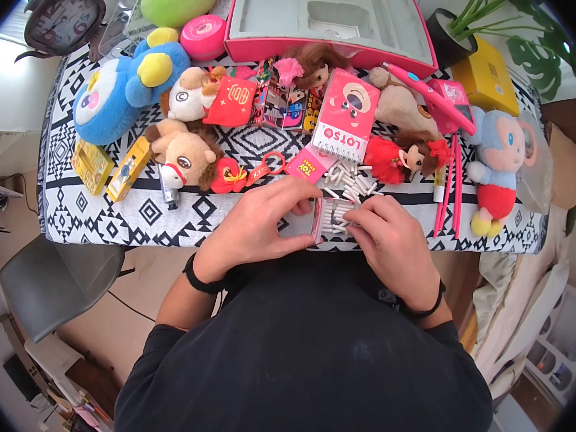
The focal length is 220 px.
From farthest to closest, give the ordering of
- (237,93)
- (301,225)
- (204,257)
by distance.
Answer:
(301,225)
(204,257)
(237,93)

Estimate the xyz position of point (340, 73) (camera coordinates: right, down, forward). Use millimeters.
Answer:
(73, -195, 252)

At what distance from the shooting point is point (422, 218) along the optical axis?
32.9cm

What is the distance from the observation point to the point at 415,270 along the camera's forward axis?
0.220 metres

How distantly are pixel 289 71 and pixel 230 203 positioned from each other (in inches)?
7.95

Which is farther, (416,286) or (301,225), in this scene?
(301,225)

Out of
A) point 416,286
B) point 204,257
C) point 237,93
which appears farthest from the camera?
point 204,257

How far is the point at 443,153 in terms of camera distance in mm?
226

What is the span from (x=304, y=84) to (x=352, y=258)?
0.261 meters

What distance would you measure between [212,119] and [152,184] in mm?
153

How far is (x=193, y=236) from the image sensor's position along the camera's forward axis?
0.327 meters

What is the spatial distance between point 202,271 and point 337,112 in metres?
0.287

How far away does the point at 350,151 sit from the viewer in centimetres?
29.2

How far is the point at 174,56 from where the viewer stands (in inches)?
8.59

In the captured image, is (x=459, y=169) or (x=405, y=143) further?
(x=459, y=169)

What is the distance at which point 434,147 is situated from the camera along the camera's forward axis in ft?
0.758

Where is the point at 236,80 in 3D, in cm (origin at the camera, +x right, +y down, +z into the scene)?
(-6.9, -18.7, 25.8)

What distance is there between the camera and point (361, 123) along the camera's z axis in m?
0.283

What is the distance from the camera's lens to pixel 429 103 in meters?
0.286

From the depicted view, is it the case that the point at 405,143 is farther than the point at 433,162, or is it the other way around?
the point at 405,143

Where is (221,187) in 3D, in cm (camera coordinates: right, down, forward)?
(-8.8, -3.8, 28.2)

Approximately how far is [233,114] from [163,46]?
16.2 centimetres

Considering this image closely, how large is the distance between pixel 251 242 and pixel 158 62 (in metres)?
0.259
